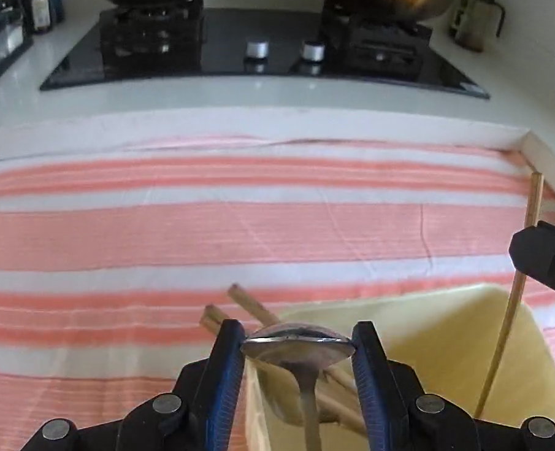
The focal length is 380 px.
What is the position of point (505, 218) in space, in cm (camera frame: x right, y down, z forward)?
(30.2, -1.2, 43.9)

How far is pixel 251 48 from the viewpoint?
1.762ft

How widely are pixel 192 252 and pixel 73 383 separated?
0.532ft

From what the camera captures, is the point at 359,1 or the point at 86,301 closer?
the point at 86,301

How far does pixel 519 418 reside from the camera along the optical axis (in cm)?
16.8

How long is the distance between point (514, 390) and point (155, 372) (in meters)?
0.248

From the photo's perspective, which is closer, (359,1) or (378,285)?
(378,285)

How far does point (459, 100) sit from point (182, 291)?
1.754ft

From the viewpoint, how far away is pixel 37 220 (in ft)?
1.160

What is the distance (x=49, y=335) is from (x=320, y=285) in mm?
244

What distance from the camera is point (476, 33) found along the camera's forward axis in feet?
2.806

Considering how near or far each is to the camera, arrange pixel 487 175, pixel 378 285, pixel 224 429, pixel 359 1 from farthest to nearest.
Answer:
pixel 359 1 → pixel 487 175 → pixel 378 285 → pixel 224 429

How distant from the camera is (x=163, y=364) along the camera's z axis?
267mm

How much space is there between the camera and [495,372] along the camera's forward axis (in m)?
0.188

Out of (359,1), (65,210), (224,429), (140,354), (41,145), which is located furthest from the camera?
(359,1)

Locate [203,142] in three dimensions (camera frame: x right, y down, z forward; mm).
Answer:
(-94, -105, 464)

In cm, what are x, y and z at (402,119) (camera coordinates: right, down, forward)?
(17.4, -15.0, 49.7)

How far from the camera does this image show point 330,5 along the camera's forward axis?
0.696 meters

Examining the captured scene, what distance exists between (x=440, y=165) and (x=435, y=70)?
270mm

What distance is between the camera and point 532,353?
0.171m

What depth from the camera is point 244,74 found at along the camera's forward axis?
0.517 meters

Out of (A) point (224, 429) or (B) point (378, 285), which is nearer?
(A) point (224, 429)

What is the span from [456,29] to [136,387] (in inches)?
44.11
